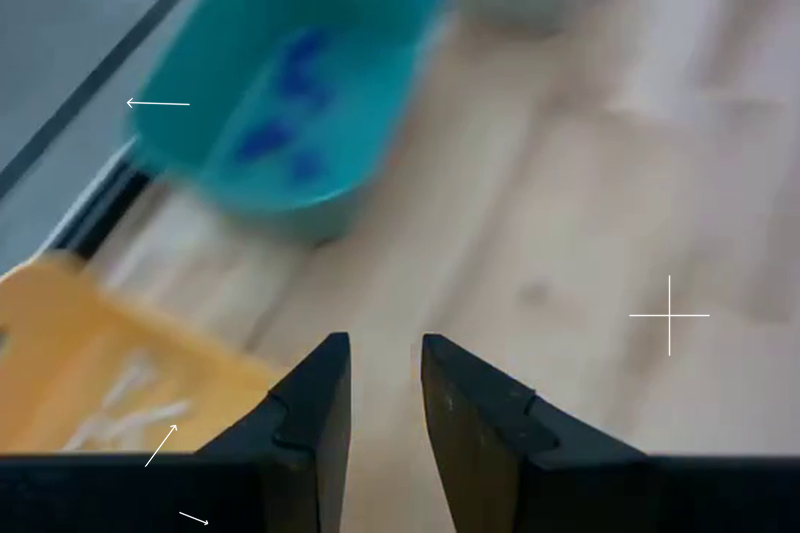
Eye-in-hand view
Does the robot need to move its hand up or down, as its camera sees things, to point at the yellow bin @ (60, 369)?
down
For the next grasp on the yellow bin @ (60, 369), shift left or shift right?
left
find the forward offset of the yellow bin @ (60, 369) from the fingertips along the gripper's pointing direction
16.2 centimetres
